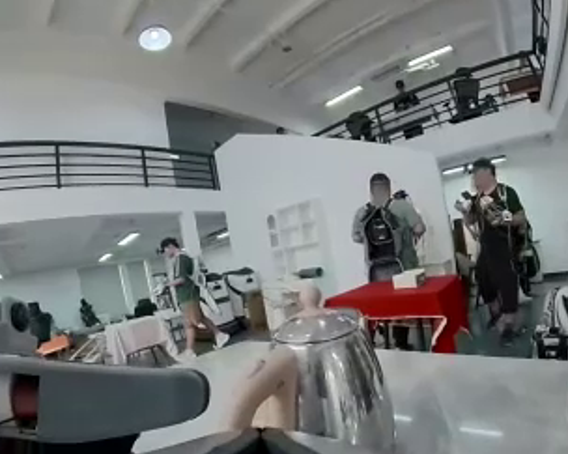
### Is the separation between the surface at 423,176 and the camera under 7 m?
Yes.

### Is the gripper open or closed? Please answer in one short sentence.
It is not clear from the photograph whether the gripper is open or closed.

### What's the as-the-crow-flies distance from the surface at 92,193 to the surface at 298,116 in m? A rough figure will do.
~5.5 m.

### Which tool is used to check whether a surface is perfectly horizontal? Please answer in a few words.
A spirit level

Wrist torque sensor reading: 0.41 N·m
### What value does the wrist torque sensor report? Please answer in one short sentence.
The wrist torque sensor reports 0.41 N·m.

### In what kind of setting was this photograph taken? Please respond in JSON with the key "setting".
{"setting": "a large indoor workspace with an upper level"}

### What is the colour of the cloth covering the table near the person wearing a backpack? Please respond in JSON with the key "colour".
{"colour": "red"}

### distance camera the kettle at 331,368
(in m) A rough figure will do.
~0.3 m.

